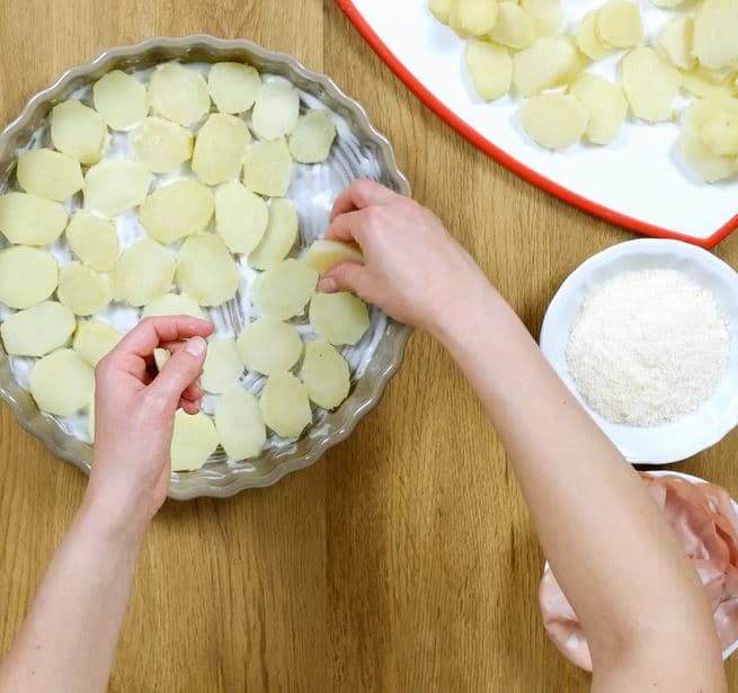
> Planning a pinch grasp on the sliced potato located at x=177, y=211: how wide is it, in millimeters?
Roughly 37 millimeters
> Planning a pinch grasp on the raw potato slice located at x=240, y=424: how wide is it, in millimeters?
Roughly 33 millimeters
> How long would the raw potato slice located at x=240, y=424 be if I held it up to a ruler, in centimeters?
Roughly 5.2 centimeters
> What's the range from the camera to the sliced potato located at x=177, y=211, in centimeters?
Roughly 96.0 centimeters
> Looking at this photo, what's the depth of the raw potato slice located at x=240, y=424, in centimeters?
Roughly 96.8 centimeters
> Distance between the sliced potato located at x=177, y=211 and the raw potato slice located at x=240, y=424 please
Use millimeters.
Roughly 154 millimeters
